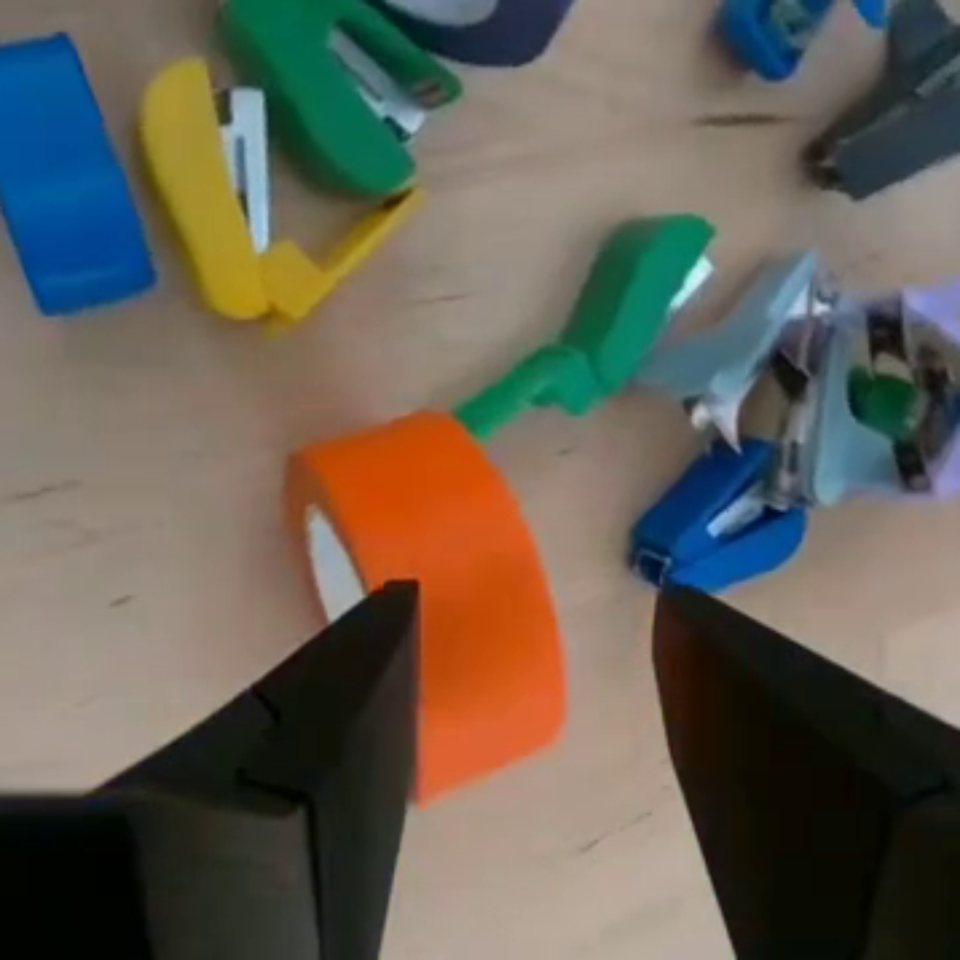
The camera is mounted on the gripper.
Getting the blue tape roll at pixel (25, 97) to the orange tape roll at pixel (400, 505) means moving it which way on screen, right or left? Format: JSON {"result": "right"}
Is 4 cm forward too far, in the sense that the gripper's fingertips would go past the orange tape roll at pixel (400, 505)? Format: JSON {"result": true}
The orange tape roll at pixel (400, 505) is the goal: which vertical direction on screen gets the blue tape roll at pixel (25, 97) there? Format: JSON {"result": "down"}
